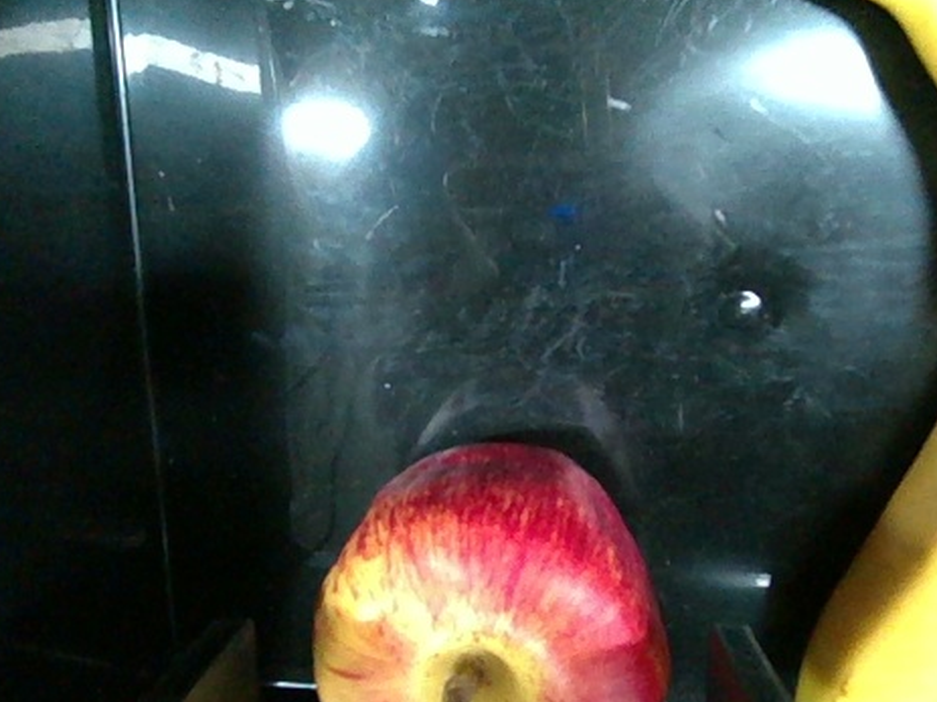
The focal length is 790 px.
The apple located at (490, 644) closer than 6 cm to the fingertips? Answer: yes
